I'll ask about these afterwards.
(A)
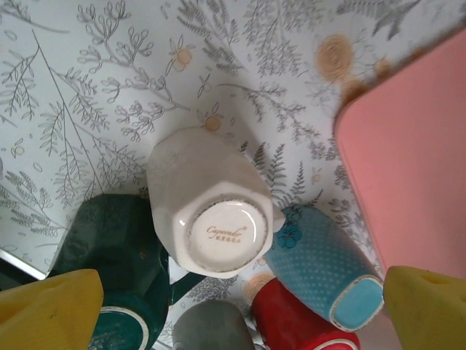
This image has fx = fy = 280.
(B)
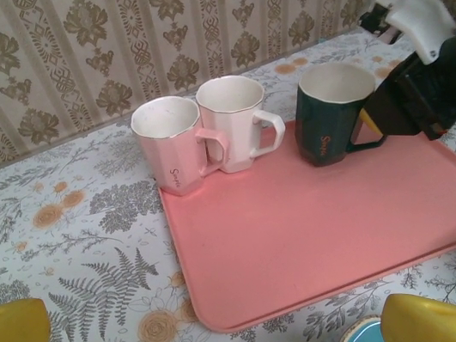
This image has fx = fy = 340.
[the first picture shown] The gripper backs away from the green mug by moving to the right.
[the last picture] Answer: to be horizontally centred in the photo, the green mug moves left.
